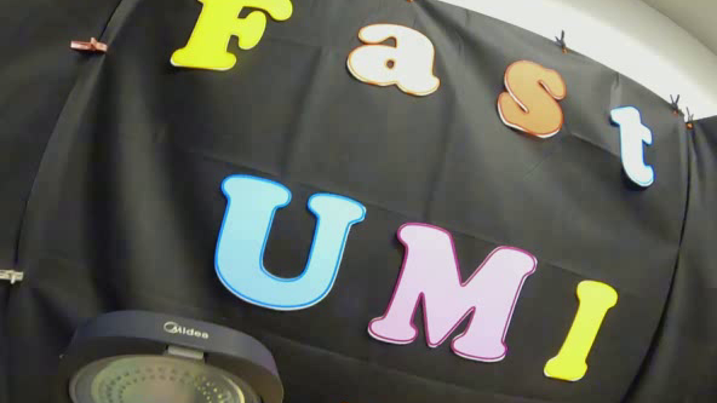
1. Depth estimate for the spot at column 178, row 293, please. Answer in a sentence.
Its depth is about 0.804m.
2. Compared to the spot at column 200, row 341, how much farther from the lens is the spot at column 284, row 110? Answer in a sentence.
The spot at column 284, row 110 is 0.643m farther back.
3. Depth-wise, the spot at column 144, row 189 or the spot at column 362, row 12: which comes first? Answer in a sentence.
The spot at column 144, row 189 is in front.
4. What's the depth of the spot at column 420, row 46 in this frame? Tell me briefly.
Roughly 0.971m from the viewpoint.
